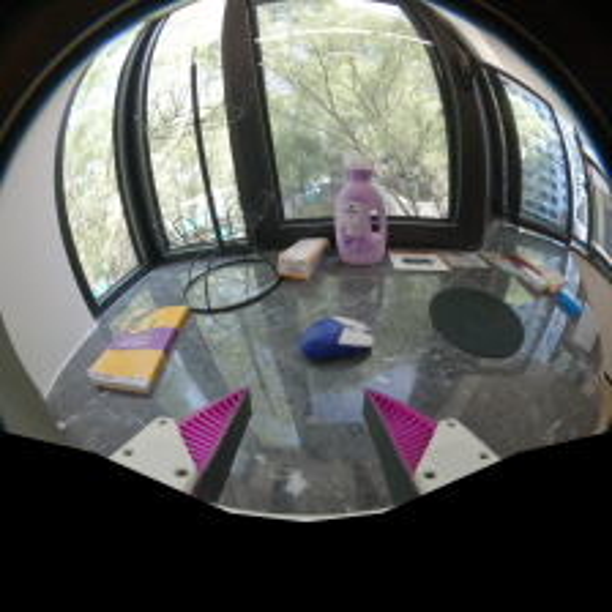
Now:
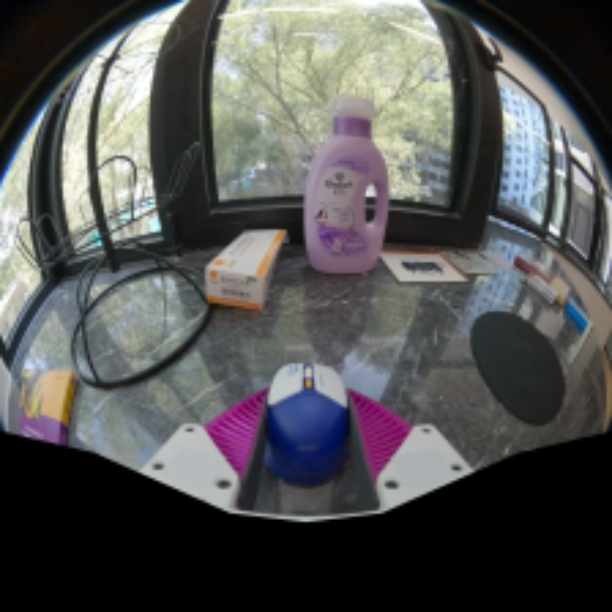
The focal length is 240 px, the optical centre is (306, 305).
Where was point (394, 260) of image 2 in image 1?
[398, 257]
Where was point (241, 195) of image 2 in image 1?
[301, 214]
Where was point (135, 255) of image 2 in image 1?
[229, 251]
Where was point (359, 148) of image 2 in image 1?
[362, 189]
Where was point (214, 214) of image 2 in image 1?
[282, 228]
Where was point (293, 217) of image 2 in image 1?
[332, 230]
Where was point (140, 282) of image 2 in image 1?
[232, 268]
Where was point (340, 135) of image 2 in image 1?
[350, 181]
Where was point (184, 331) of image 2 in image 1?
[263, 288]
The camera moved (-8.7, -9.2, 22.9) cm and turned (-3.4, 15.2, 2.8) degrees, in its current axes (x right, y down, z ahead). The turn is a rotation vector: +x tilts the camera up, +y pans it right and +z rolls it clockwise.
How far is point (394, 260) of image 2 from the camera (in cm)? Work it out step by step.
Match in image 1: (398, 257)
Lens distortion: too large to triangulate
Estimated depth ≈ 41.3 cm
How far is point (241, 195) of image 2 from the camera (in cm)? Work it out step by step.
Match in image 1: (301, 214)
Lens distortion: too large to triangulate
Estimated depth ≈ 42.7 cm
